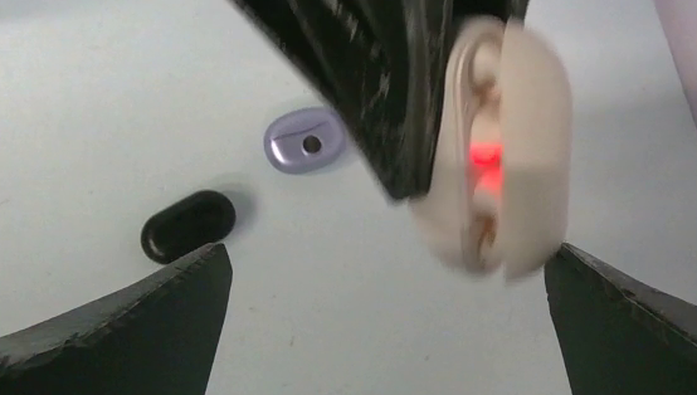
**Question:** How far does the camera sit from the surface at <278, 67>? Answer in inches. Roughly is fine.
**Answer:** The camera is 18 inches from the surface at <278, 67>.

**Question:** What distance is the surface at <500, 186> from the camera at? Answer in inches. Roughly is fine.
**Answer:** Maybe 5 inches.

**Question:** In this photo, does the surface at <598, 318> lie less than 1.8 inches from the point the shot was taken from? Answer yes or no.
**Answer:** no

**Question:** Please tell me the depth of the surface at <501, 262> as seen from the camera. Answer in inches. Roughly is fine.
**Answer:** Close to 5 inches.

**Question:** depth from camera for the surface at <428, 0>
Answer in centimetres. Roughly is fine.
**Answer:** The camera is 10 centimetres from the surface at <428, 0>.

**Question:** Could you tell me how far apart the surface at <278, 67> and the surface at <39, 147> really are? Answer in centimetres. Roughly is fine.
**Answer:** Around 18 centimetres.

